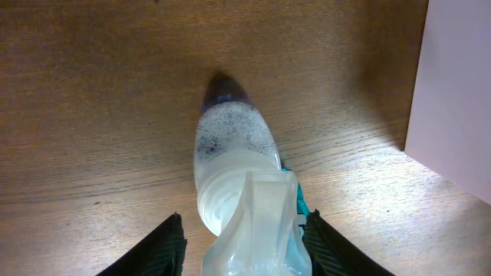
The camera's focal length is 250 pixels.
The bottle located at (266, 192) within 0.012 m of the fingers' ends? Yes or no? no
